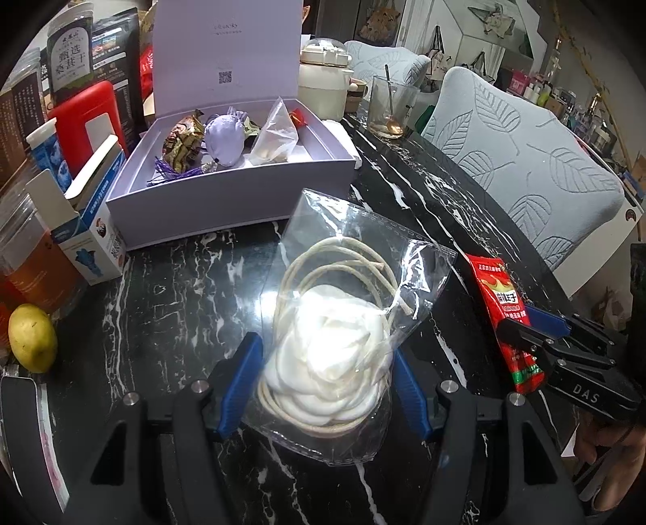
Which is at a greater distance from the camera, the black marble table located at (162, 303) or the cream pot located at (323, 81)?

The cream pot.

Which is at a greater distance from the camera, the purple pouch located at (224, 139) or the spoon located at (390, 107)?

The spoon.

Which is at a greater distance from the camera, point (249, 371) or the wrapped sweet located at (184, 141)?

The wrapped sweet located at (184, 141).

